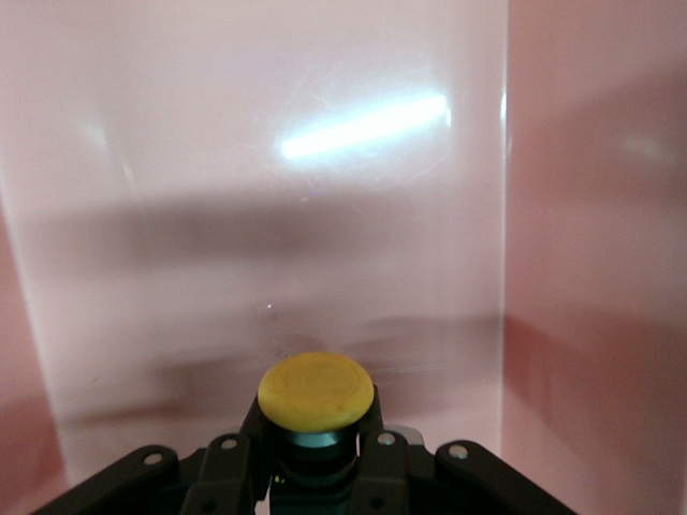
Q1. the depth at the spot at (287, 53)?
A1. That's 17.1 centimetres.

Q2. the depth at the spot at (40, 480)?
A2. That's 19.8 centimetres.

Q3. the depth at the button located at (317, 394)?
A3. That's 13.5 centimetres.

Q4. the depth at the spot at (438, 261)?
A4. That's 19.2 centimetres.

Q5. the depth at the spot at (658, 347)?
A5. That's 10.8 centimetres.

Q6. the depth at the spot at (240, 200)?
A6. That's 18.4 centimetres.

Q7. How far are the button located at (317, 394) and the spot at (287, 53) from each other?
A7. My estimate is 13.5 centimetres.

